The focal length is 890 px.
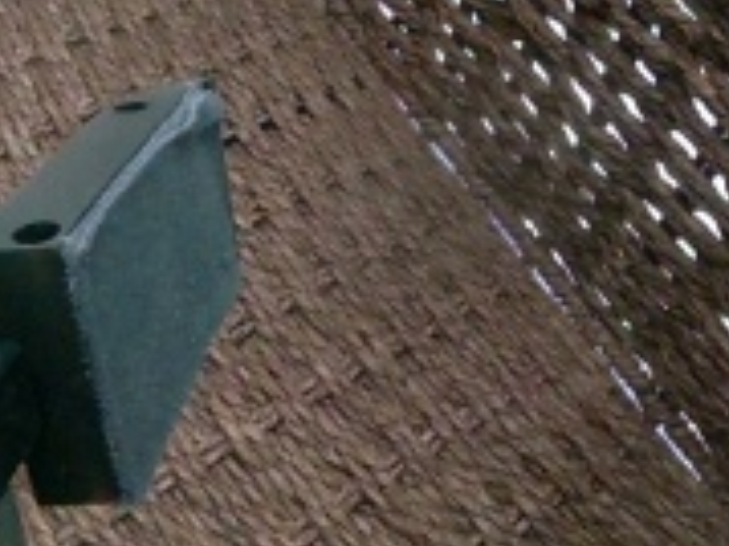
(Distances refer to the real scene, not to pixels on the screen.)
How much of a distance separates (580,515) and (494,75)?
0.359 feet

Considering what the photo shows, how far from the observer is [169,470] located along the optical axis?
0.700 feet

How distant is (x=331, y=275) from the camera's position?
0.776 feet

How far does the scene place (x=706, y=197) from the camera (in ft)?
0.54

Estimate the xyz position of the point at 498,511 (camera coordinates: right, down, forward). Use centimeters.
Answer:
(3.3, 5.7, 21.1)

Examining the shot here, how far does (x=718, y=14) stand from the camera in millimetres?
141

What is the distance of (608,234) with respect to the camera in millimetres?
203

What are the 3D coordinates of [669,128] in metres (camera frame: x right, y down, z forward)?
(0.060, -0.028, 0.166)

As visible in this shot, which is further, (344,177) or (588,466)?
(344,177)

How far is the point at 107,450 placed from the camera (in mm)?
87

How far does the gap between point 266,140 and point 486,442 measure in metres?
0.10

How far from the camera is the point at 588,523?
0.691 ft

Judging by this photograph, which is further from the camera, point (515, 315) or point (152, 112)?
point (515, 315)

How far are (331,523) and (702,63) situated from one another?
13.0 centimetres

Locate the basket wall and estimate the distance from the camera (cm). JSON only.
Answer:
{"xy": [625, 42], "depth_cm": 16.7}

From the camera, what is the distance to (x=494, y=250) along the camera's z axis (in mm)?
241

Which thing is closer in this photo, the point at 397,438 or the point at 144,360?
the point at 144,360

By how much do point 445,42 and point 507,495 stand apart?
4.57 inches
